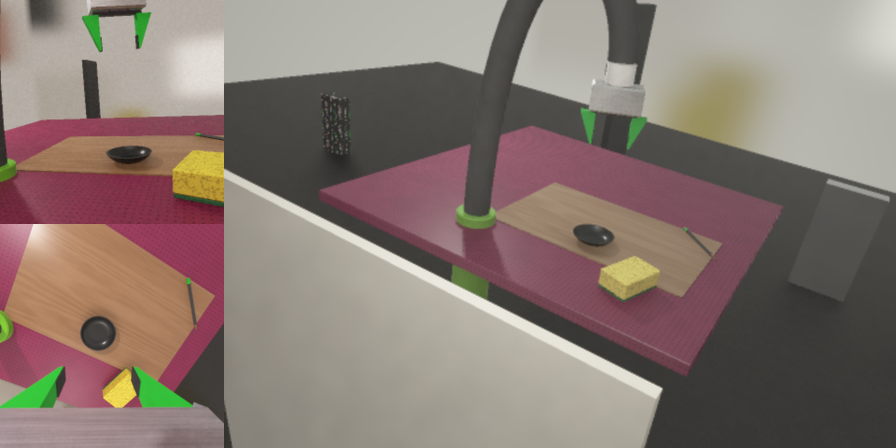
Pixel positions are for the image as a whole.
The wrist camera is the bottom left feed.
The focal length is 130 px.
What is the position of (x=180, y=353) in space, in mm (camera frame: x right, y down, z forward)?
(206, 55, 415)

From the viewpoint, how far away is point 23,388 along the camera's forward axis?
0.66m

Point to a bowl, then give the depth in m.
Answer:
(98, 333), 0.358 m

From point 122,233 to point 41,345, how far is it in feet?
1.16

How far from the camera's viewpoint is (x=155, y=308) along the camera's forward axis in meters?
0.37

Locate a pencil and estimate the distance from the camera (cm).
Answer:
(191,302), 36.7 cm

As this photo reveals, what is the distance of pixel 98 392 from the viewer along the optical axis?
1.359ft

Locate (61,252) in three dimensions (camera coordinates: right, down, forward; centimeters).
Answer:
(-12.2, -19.9, 30.0)

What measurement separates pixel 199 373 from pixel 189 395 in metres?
0.29

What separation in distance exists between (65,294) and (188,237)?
1.108 feet

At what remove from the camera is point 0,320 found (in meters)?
0.30

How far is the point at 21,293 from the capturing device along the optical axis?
31.0 centimetres

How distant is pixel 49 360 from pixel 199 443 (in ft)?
1.26

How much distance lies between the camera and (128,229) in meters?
0.31

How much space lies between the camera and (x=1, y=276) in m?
0.30

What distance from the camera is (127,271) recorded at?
33.2cm

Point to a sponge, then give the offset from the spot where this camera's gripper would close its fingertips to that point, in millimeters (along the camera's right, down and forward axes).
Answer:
(119, 389), offset (35, 112, 228)
